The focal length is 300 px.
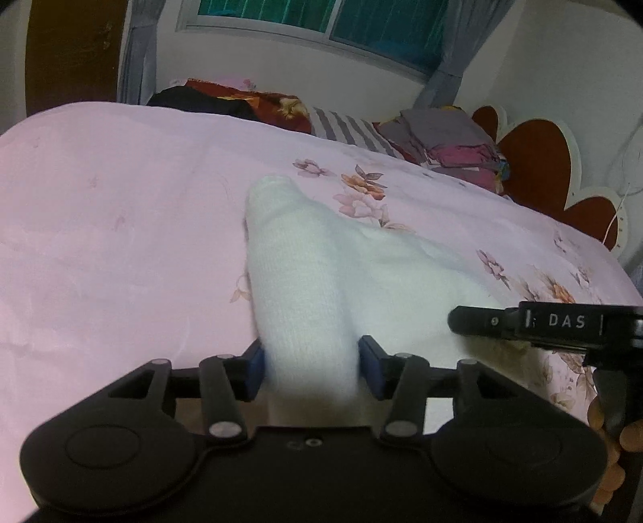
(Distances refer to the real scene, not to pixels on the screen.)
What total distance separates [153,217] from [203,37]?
173.8 cm

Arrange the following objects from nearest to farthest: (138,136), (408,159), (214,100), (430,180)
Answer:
(138,136) → (430,180) → (214,100) → (408,159)

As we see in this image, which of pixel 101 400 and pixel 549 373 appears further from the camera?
pixel 549 373

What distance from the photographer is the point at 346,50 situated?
1456mm

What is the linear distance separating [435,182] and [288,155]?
25.9cm

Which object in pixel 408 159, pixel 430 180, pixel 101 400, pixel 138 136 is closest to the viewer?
pixel 101 400

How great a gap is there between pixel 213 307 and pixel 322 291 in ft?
0.238

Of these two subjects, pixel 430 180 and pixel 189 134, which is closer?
pixel 189 134

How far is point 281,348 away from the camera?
0.445ft

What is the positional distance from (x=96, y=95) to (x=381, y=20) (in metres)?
1.840

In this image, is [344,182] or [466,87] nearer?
[344,182]

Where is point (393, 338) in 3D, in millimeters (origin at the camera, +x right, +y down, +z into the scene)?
(49, 41, 178)

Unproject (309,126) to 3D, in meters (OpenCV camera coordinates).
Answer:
(-0.021, -0.570, 1.074)

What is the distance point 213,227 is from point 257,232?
0.059m

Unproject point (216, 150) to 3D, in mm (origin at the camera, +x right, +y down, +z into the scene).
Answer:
(-114, -141, 313)

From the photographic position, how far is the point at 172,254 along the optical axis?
19.7 cm

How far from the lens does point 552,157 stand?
1137 millimetres

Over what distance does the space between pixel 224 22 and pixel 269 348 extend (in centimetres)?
189.8

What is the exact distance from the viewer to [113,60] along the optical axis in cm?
110.7

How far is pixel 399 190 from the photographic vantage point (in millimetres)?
387

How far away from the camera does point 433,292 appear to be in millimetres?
211

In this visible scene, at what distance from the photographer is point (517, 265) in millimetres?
365

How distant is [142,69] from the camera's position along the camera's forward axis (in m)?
1.166
